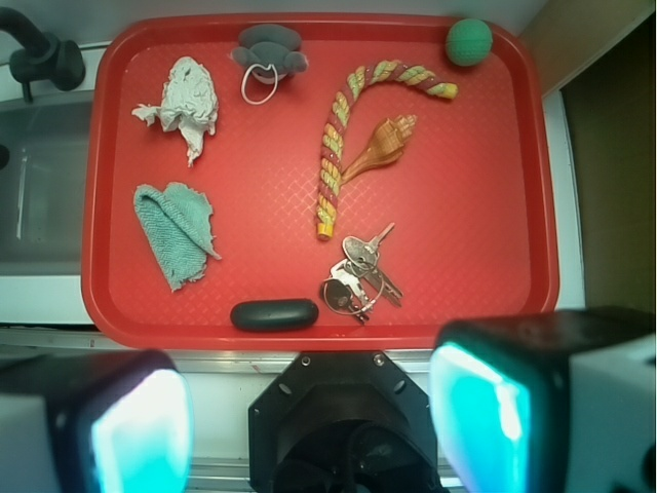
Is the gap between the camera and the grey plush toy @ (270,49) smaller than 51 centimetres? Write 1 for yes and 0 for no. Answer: 1
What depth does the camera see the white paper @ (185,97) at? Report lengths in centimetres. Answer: 27.1 centimetres.
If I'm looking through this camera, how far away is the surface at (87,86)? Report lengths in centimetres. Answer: 30.9 centimetres.
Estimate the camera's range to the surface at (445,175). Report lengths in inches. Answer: 11.9 inches.
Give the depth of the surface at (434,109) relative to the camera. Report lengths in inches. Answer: 12.1 inches.
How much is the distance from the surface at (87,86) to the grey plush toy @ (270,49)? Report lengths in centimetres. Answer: 18.7 centimetres.
